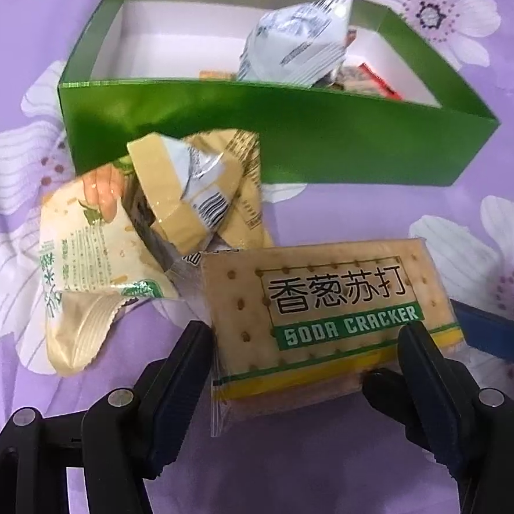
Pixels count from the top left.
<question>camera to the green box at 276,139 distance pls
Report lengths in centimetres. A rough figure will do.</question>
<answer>18 centimetres.</answer>
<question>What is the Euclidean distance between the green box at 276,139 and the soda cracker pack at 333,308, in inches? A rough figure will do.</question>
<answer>4 inches.</answer>
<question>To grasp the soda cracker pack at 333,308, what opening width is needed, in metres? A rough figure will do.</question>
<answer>0.06 metres.</answer>
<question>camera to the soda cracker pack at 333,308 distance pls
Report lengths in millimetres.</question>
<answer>124 millimetres.</answer>
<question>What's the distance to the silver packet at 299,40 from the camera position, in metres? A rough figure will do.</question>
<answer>0.15 metres.</answer>
